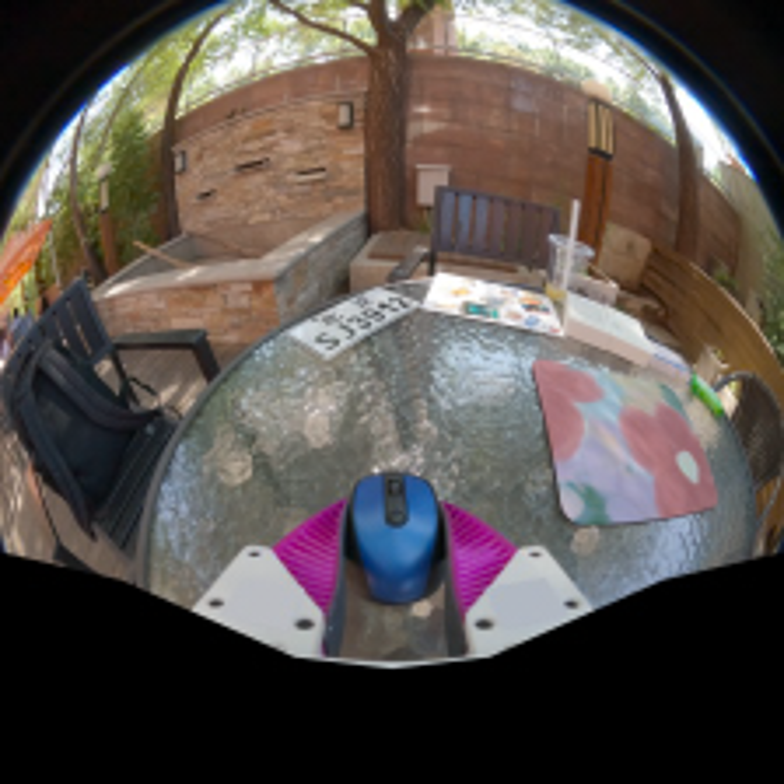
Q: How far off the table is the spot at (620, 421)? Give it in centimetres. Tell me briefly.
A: It's 0.0 centimetres up.
